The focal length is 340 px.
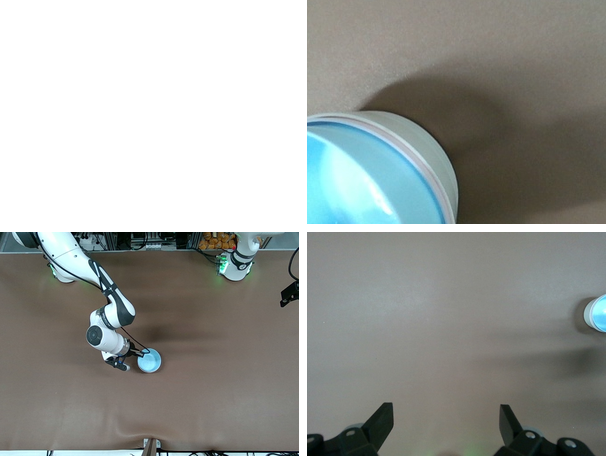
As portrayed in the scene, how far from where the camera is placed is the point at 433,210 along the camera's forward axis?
0.15m

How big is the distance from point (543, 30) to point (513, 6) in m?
0.02

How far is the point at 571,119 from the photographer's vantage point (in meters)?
0.18

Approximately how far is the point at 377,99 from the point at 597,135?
0.396ft

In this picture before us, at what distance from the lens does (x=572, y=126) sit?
0.18 metres

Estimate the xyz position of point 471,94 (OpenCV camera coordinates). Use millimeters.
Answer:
(8, -9, 186)

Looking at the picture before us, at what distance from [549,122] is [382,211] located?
0.11 meters

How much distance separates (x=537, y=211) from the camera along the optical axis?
193mm

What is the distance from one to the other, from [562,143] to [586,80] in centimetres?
3.4

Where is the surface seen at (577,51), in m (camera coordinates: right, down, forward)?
(0.058, -0.028, 0.169)

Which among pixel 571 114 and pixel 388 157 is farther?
pixel 571 114

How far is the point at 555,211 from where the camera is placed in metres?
0.19

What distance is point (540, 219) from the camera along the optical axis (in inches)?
7.66

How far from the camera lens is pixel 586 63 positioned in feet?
0.56

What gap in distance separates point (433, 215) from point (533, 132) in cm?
7.0

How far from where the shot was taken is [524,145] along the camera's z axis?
0.18m

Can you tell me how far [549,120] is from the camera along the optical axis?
0.18 metres

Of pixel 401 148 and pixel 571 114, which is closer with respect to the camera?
pixel 401 148

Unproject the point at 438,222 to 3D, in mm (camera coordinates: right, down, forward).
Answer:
(-8, 50, 152)
